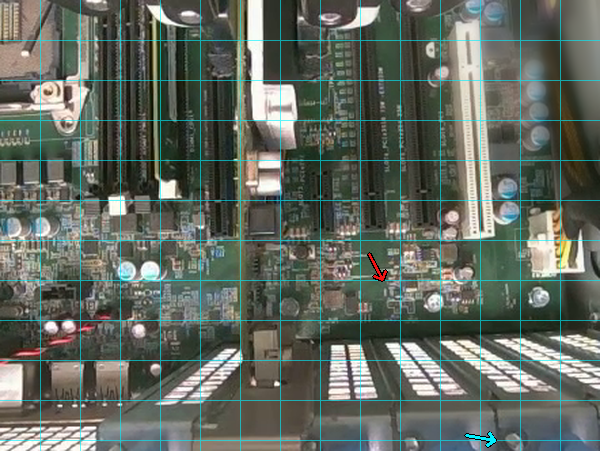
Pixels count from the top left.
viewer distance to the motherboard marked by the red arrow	22 cm
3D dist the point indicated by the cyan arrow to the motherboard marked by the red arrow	11 cm
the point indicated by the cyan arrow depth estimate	11 cm
